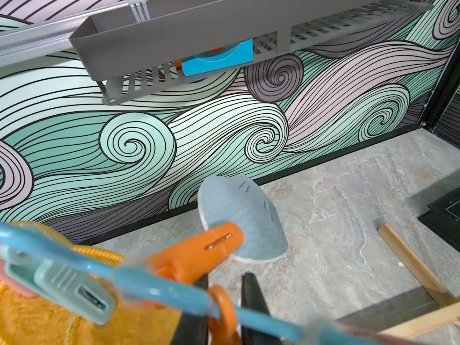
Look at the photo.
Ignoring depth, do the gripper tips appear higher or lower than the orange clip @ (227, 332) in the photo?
Higher.

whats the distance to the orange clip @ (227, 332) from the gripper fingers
3.3 centimeters.

